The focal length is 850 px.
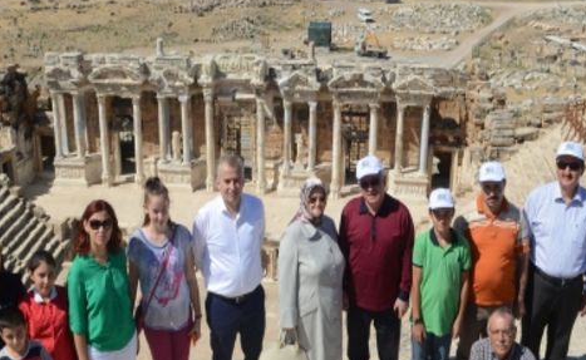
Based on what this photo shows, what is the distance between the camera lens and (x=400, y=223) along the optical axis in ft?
26.1

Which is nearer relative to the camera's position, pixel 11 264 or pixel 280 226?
pixel 11 264

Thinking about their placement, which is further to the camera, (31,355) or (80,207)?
(80,207)

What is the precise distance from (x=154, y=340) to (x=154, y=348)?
9cm

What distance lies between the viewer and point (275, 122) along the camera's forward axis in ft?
100

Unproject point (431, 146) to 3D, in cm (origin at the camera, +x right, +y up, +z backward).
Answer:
(482, 118, -3015)

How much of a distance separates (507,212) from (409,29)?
181 feet

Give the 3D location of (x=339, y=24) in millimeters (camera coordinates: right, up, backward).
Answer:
(3496, 11788, -65379)

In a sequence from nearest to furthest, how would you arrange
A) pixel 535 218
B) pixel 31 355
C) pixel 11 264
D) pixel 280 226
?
pixel 31 355 → pixel 535 218 → pixel 11 264 → pixel 280 226

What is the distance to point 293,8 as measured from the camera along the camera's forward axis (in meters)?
74.1

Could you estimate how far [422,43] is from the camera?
5573 centimetres

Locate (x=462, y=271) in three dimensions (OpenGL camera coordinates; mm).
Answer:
(1548, -840, -7860)

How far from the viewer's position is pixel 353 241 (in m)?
8.04

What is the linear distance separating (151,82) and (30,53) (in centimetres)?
2830

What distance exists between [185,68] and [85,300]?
75.0ft

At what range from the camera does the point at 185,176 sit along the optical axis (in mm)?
30284

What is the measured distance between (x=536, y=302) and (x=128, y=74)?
77.3 ft

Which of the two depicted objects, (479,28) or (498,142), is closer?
(498,142)

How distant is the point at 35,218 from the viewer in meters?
25.1

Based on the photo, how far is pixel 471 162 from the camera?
29.1 meters

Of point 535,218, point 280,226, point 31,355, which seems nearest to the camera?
point 31,355

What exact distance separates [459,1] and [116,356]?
69.7 meters

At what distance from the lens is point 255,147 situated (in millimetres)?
30562
